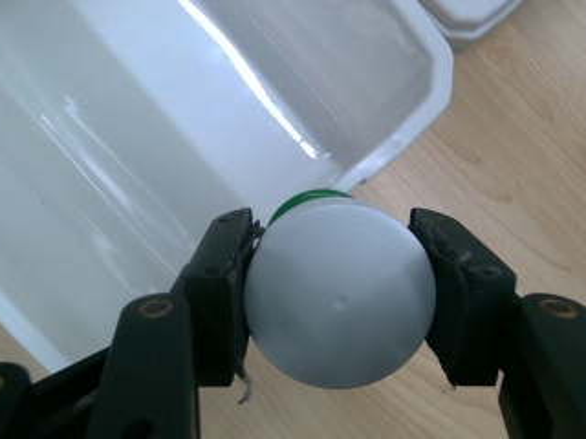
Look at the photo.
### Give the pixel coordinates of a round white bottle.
(339,293)

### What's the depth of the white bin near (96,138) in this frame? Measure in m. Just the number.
0.256

